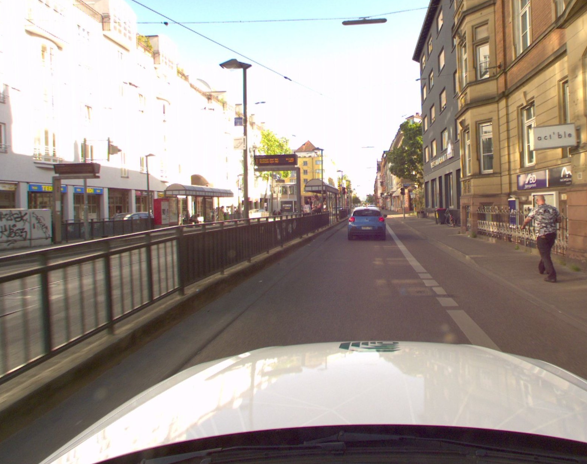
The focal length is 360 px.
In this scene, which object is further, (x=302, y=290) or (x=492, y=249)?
(x=492, y=249)

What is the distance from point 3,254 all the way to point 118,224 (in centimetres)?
817

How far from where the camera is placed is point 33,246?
594 inches

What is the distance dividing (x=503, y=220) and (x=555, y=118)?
13.0 feet

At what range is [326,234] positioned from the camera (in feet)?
55.2

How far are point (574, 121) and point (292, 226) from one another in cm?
860

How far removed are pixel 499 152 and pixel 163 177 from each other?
32.9 m

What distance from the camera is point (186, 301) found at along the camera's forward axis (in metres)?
5.43

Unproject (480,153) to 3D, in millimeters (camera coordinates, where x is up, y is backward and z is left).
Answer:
(3198, -13855, -7825)

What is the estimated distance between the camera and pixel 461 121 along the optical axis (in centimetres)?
1478

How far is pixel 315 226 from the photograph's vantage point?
17.3 meters

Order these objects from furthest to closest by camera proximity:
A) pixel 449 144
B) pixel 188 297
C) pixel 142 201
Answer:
pixel 142 201
pixel 449 144
pixel 188 297

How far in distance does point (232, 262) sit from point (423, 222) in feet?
64.6

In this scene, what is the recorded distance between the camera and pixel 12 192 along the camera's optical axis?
1104 inches

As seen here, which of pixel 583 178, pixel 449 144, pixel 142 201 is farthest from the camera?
pixel 142 201

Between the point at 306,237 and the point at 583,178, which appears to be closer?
the point at 583,178

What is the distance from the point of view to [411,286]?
683 cm

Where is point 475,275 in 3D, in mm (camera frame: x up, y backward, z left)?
(-985, -7626, -4092)

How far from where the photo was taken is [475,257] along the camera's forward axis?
30.5 feet

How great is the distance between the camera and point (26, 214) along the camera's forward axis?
15258mm

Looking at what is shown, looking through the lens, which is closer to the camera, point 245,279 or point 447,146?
point 245,279

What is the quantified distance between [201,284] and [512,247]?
9.23m

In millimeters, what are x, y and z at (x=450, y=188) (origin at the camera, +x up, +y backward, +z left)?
(2830, -22669, -10516)
